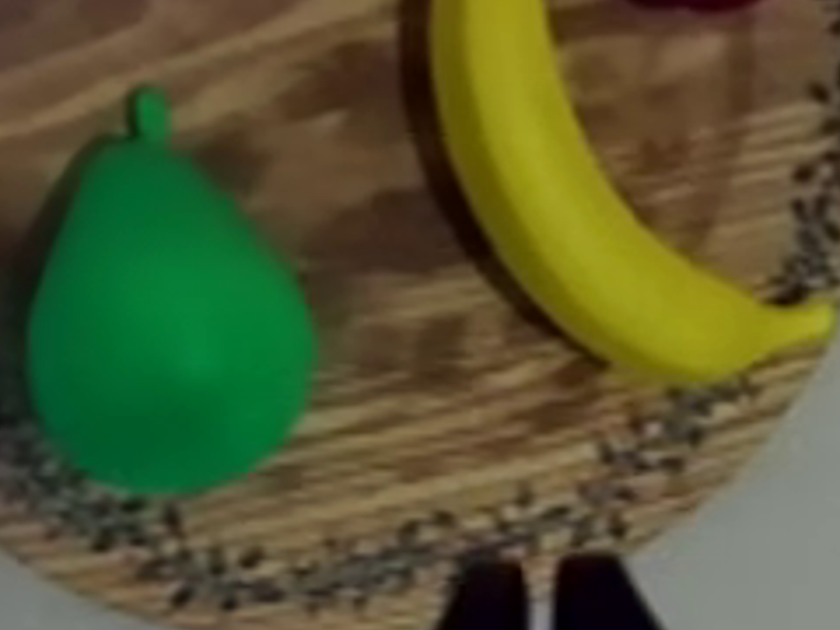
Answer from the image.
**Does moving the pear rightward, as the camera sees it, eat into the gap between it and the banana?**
Yes

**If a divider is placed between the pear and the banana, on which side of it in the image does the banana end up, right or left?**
Right

